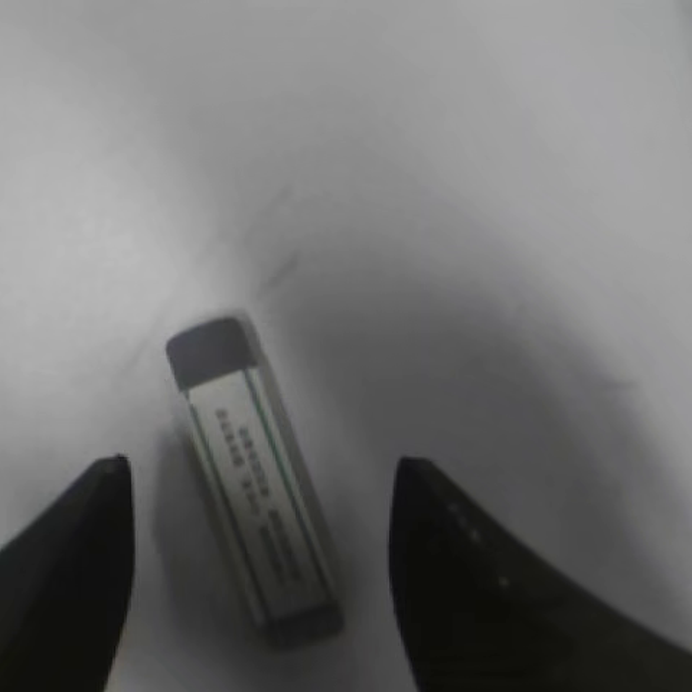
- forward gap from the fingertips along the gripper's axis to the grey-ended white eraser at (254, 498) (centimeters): 1.1
